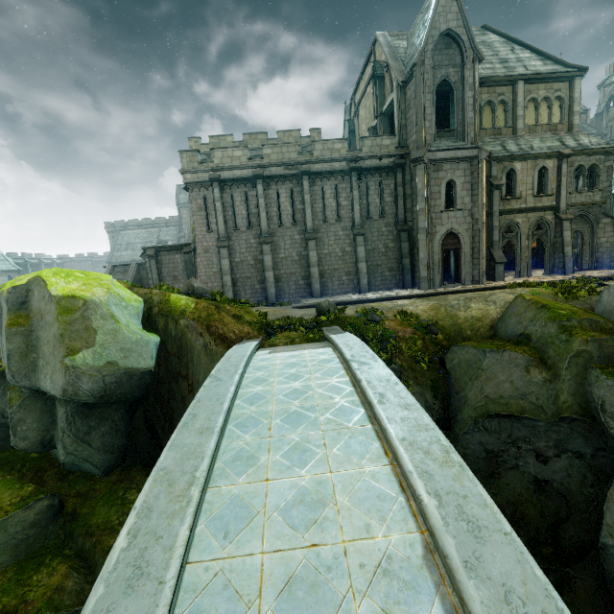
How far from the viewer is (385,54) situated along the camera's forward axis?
22.8 metres

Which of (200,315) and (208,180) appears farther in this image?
(208,180)

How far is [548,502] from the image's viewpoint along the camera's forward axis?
10.3m

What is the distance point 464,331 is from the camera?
48.5 feet

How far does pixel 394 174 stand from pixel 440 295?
946 centimetres

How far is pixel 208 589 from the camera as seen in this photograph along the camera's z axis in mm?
2908

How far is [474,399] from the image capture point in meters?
11.9

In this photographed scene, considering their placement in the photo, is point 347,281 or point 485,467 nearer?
point 485,467

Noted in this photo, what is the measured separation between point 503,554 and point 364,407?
2.96 m

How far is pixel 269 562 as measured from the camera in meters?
3.08

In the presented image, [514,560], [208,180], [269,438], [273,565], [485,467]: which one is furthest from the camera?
[208,180]

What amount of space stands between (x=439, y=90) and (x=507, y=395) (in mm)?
21190

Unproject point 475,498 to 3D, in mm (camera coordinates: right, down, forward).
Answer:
(1755, 1995, 3199)

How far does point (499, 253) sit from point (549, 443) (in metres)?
14.9

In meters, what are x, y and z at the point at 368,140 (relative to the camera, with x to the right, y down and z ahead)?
(4.30, -11.56, 21.33)

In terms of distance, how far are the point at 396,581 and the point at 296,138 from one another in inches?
1414

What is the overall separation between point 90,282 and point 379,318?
11.4 meters

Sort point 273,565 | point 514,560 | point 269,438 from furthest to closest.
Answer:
point 269,438 > point 273,565 > point 514,560

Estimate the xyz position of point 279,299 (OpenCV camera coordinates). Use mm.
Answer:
(-1998, -526, 22438)

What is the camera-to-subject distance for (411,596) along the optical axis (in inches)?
108

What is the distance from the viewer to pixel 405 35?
2427 centimetres

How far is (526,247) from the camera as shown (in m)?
22.1
